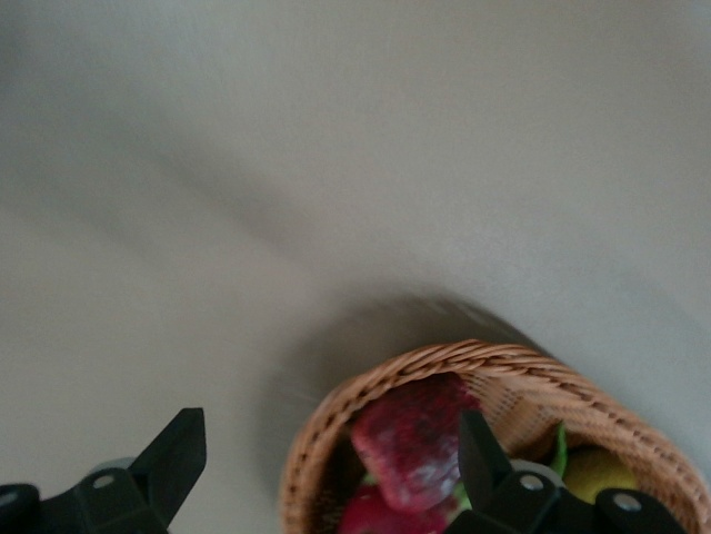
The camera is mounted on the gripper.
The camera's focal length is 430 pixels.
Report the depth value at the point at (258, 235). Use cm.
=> About 29.9 centimeters
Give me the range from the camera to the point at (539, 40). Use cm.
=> About 27.9 centimeters
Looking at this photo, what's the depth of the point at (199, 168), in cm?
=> About 28.5 centimeters
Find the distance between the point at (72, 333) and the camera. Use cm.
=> About 30.8 centimeters
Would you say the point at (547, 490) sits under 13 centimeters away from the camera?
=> Yes
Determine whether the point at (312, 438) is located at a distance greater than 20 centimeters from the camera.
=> Yes
